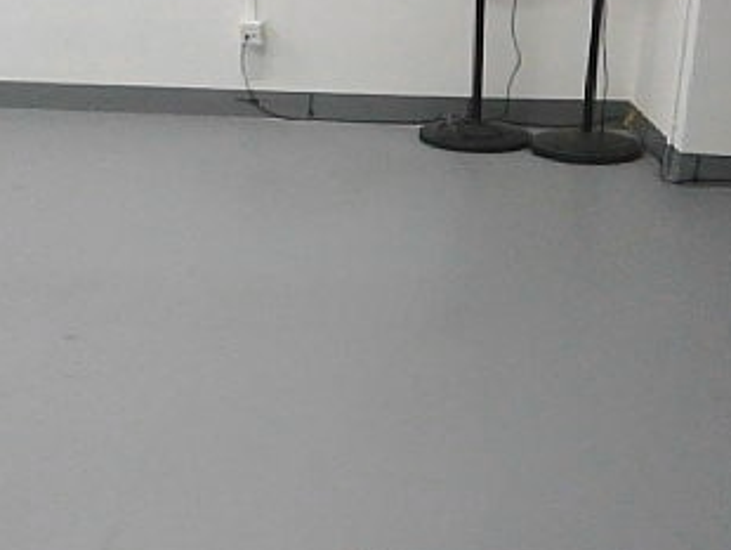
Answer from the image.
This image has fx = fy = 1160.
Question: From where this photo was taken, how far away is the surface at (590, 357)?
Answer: Looks like 237 centimeters.

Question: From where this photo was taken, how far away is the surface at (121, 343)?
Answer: Looks like 243 centimeters.

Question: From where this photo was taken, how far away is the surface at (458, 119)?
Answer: Looks like 415 centimeters.

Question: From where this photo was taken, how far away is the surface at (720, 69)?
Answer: Looks like 345 centimeters.

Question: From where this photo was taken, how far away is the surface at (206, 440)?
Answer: Looks like 204 centimeters.

